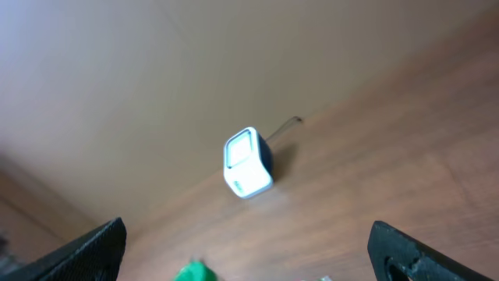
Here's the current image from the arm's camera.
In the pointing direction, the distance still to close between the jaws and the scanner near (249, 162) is 36.3 centimetres.
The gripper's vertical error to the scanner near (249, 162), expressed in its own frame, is 17.7 centimetres down.
